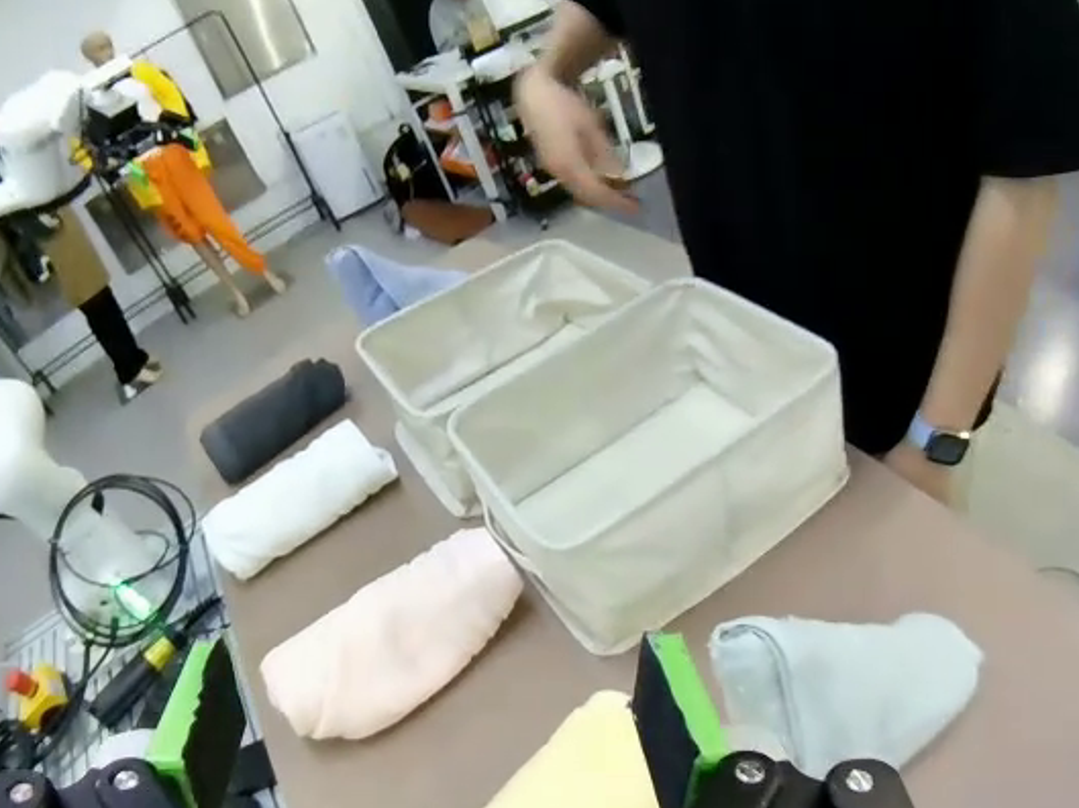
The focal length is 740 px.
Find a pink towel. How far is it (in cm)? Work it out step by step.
Position in the image: (390, 647)
Endpoints: (287, 718), (509, 565)
Size in the image = √((509 - 287)² + (718 - 565)²) = 270 px
Real size ≈ 22.1 cm
Depth = focal length · real size / size in the image = 740 · 22.1 / 270 = 60.6 cm
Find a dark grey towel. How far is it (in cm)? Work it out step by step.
Position in the image: (290, 407)
Endpoints: (213, 462), (337, 369)
Size in the image = √((337 - 213)² + (462 - 369)²) = 155 px
Real size ≈ 20.8 cm
Depth = focal length · real size / size in the image = 740 · 20.8 / 155 = 99.3 cm
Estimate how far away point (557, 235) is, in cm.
308.7
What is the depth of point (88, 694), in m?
0.954
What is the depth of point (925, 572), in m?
0.492
